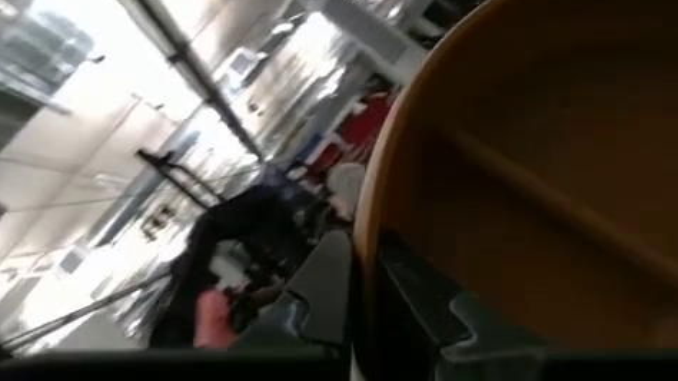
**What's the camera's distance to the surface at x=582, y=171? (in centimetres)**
Approximately 14.5 centimetres.

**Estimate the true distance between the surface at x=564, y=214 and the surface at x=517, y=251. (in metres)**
Approximately 0.016 metres.

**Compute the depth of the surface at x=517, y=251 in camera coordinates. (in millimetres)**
Approximately 134 millimetres.

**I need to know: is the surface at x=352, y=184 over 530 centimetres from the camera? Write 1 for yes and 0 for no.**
0

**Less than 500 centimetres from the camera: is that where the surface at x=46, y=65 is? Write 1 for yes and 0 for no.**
1

